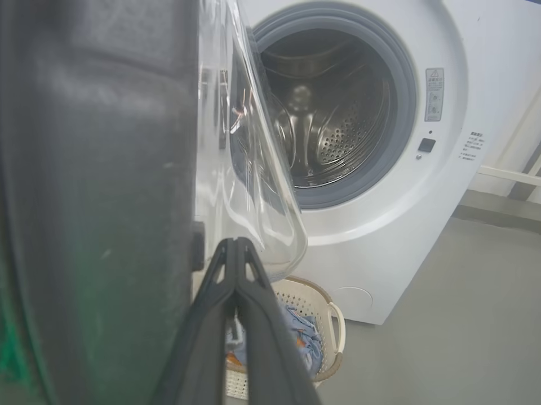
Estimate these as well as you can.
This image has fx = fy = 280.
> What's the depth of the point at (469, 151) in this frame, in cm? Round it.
47 centimetres.
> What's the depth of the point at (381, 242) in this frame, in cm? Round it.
56 centimetres.
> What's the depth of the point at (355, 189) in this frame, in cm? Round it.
53 centimetres.
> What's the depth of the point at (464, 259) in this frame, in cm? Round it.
105 centimetres.
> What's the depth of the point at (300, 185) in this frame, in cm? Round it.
55 centimetres.
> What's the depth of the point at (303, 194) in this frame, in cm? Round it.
55 centimetres.
